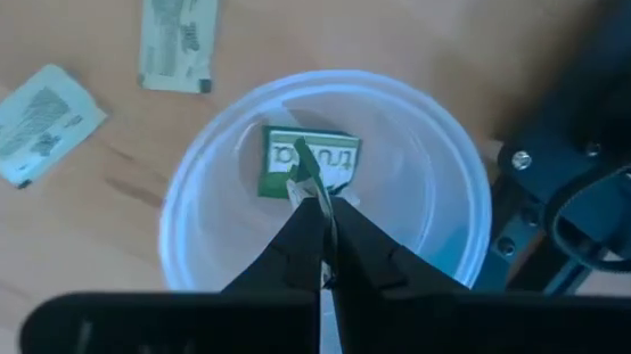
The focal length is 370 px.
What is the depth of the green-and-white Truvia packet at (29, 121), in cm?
16.9
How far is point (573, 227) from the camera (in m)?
0.200
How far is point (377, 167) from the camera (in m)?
0.201
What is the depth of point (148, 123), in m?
0.188
